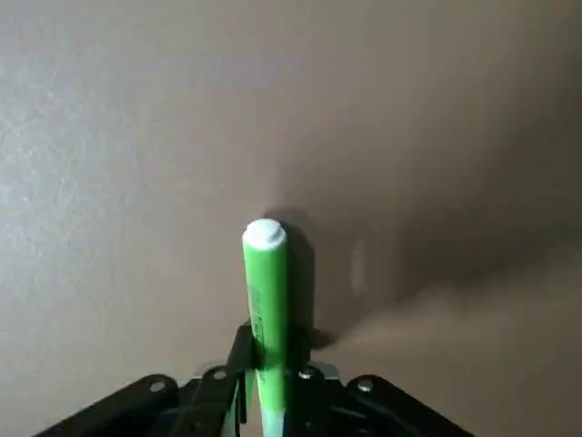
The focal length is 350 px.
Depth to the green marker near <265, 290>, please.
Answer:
Approx. 5.0 inches
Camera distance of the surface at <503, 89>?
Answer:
Approx. 4.2 inches
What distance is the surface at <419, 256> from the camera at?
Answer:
Approx. 5.3 inches
